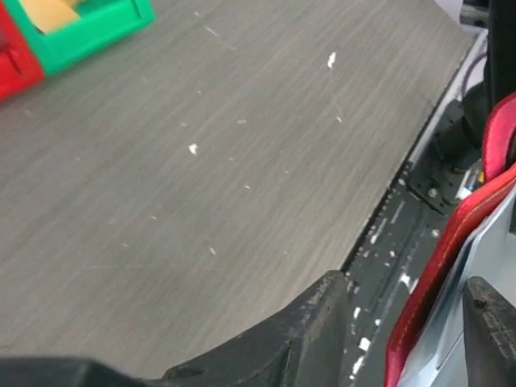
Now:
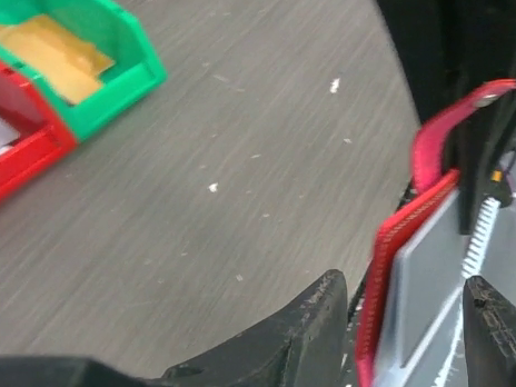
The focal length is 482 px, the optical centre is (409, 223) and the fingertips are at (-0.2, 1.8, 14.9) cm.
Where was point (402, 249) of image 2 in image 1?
[473, 233]
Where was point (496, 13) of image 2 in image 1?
out of view
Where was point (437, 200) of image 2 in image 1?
[508, 187]
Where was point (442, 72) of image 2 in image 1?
out of view
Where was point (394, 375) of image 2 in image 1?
[420, 374]
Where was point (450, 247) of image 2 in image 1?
[497, 243]
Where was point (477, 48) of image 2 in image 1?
out of view
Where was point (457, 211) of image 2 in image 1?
[512, 206]
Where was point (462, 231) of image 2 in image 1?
[511, 229]
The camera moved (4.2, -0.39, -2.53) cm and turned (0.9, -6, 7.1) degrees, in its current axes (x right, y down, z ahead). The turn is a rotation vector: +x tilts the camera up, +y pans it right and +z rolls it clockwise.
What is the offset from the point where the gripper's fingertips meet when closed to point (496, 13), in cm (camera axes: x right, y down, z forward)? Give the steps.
In image 1: out of view, so can't triangulate
Depth by eye ≈ 15.3 cm
Right of the camera = (x - centre x) * depth / focal length = (496 - 409) * 15.3 / 482 = 2.8 cm
Down from the camera = (y - centre y) * depth / focal length = (13 - 223) * 15.3 / 482 = -6.7 cm
From the fingertips = (right, down, depth) - fingertips = (2.8, -6.7, 15.3) - (-0.2, 1.8, 14.9) = (3.0, -8.5, 0.4) cm
Is that point where the fingertips would close? no
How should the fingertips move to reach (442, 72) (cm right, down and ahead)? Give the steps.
In image 1: out of view, so can't triangulate
Depth by eye ≈ 17.9 cm
Right of the camera = (x - centre x) * depth / focal length = (442 - 409) * 17.9 / 482 = 1.2 cm
Down from the camera = (y - centre y) * depth / focal length = (72 - 223) * 17.9 / 482 = -5.6 cm
From the fingertips = (right, down, depth) - fingertips = (1.2, -5.6, 17.9) - (-0.2, 1.8, 14.9) = (1.4, -7.4, 3.0) cm
Is that point where the fingertips would close? no
